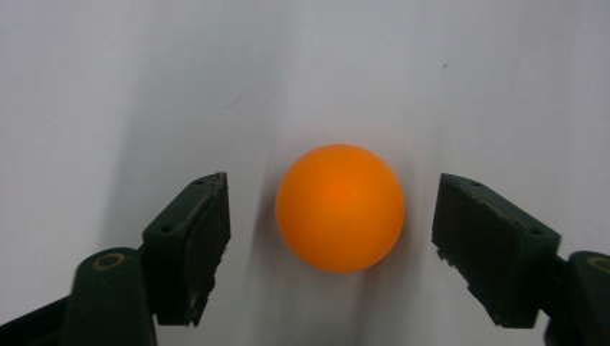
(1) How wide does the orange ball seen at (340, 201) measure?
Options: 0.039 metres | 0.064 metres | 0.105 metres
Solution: 0.039 metres
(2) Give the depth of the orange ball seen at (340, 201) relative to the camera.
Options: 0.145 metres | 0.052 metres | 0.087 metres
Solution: 0.087 metres
